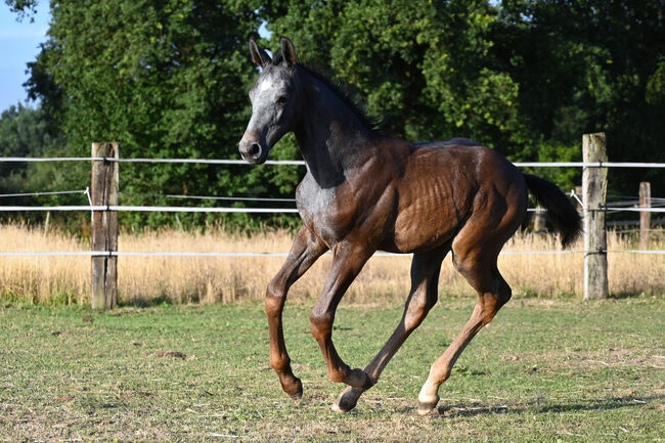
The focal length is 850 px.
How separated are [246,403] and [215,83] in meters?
17.2

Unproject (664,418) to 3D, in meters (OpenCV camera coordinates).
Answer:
(1.95, 1.16, 5.00)

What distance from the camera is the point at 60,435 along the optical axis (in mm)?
4434

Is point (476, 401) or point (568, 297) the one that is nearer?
point (476, 401)

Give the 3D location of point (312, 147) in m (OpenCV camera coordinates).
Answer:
(-0.11, -0.42, 4.82)

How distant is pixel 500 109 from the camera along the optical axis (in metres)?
20.5

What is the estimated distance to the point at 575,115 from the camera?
139ft

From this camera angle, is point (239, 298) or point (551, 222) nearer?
point (551, 222)

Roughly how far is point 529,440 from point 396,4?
1625 cm

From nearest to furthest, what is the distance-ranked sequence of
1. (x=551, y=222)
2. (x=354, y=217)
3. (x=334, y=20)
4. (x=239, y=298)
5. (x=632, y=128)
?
(x=354, y=217)
(x=551, y=222)
(x=239, y=298)
(x=334, y=20)
(x=632, y=128)

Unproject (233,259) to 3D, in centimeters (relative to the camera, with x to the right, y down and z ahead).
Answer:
(-140, 54, 1203)

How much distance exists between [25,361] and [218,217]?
17065 mm

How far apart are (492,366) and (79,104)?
21.6m

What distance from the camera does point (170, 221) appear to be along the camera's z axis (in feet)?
76.7

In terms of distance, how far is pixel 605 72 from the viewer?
2222cm

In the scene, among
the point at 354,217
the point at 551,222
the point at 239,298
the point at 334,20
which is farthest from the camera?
the point at 334,20

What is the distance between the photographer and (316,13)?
67.2 feet

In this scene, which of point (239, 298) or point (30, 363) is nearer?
point (30, 363)

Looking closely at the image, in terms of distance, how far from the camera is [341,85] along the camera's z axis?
17.0ft

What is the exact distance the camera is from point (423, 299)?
525cm

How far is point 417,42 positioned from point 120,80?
9.38m

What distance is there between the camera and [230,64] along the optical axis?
71.3ft

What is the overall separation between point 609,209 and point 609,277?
3.65 ft
